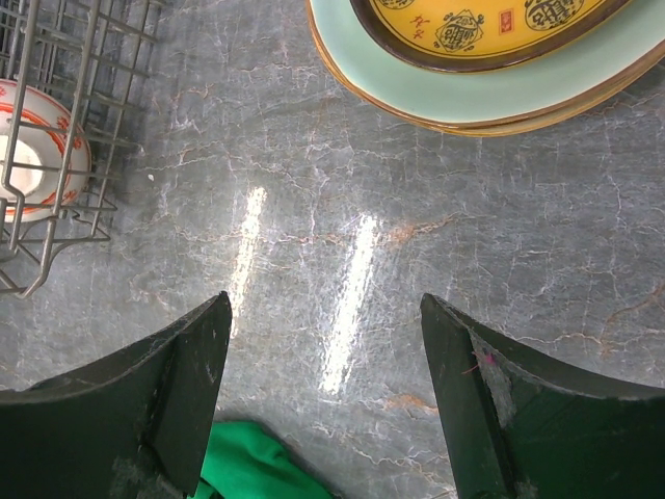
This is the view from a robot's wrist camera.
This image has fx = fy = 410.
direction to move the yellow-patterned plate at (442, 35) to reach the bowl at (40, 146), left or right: left
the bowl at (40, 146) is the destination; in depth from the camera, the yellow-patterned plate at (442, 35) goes farther
